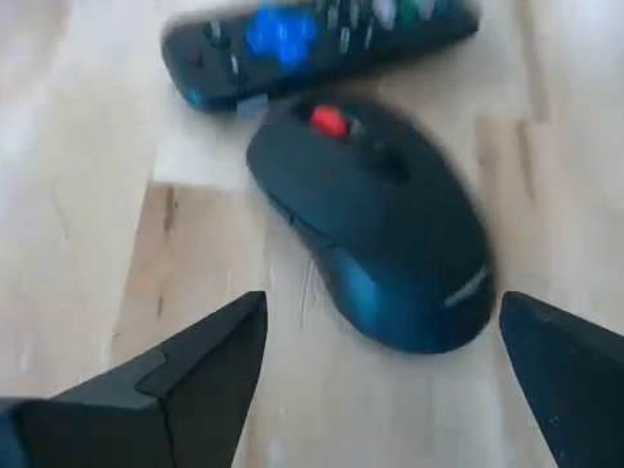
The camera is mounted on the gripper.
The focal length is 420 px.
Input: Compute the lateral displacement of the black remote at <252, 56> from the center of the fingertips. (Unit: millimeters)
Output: left by 45 mm
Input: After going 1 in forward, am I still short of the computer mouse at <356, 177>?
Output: yes
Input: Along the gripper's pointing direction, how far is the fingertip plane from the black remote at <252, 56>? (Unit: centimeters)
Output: 7.7 cm
